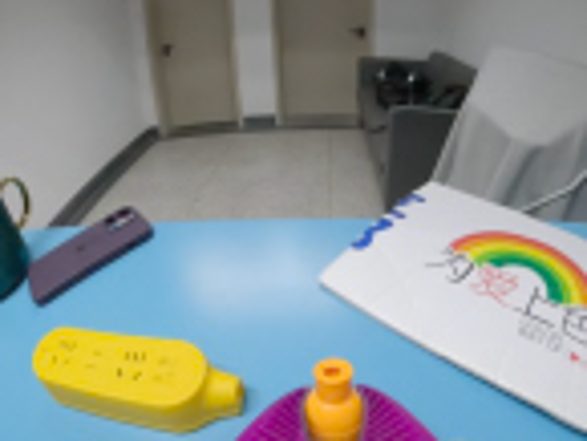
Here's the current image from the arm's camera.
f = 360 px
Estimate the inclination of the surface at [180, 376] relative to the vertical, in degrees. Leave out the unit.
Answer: 89
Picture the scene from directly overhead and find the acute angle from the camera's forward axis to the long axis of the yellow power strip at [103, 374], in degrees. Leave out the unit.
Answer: 83
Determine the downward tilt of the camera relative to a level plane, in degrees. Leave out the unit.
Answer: 33
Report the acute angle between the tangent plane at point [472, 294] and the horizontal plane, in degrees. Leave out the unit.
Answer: 5
